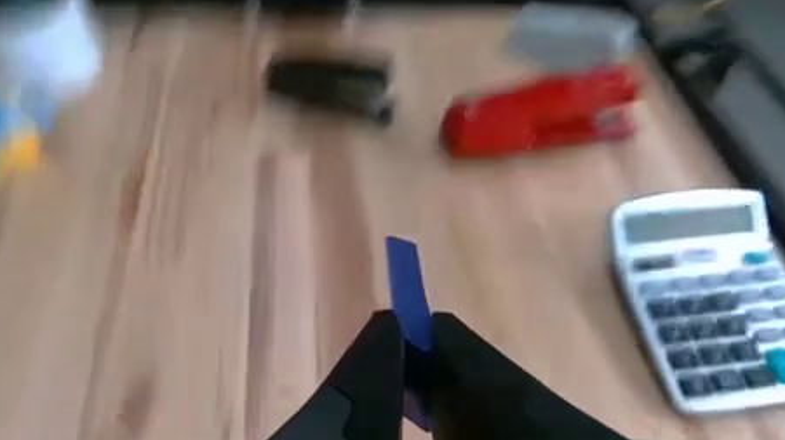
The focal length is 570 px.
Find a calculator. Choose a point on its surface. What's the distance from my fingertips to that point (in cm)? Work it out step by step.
Where the fingertips would meet: pixel (421, 337), depth ≈ 10.9 cm
Calculator: pixel (731, 338), depth ≈ 36.0 cm
Forward = object depth - fingertip depth = 36.0 - 10.9 = 25.1 cm
Right of the fingertips ≈ 22.5 cm
Down from the fingertips ≈ 4.4 cm
Distance = √(forward² + right² + down²) = √(25.1² + 22.5² + 4.4²) = 34.0 cm
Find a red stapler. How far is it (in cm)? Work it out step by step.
Position in the image: (557, 112)
Edges: (443, 132), (635, 98)
Apparent size = √((635 - 443)² + (132 - 98)²) = 195 px
True size ≈ 16.6 cm
Distance = focal length · true size / apparent size = 570 · 16.6 / 195 = 48.5 cm
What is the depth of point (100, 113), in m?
0.490
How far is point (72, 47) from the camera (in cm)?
48.7
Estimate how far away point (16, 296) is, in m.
0.373
